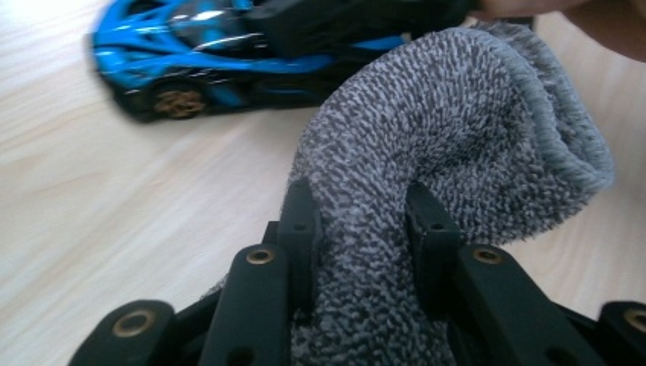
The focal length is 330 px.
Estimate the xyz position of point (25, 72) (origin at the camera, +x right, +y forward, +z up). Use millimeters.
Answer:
(-126, 139, 47)

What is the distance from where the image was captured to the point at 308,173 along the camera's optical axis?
0.270ft

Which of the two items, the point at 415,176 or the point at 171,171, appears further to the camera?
the point at 171,171

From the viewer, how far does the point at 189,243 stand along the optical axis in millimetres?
124

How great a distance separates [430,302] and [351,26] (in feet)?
0.34

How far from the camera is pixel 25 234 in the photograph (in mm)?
112

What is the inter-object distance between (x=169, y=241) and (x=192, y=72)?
66 mm

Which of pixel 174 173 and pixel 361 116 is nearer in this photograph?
pixel 361 116

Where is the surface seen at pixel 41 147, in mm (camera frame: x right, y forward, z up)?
(-109, 127, 14)

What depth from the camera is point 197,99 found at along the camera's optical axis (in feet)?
0.45

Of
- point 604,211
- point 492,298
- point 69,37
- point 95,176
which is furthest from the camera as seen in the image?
point 604,211

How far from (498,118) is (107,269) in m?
0.13

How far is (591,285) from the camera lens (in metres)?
0.16

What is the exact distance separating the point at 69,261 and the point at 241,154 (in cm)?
7.3

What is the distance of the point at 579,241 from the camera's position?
0.17 meters

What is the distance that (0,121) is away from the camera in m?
0.13

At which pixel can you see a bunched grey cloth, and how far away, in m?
[457,130], 0.080 m

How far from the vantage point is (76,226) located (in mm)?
117
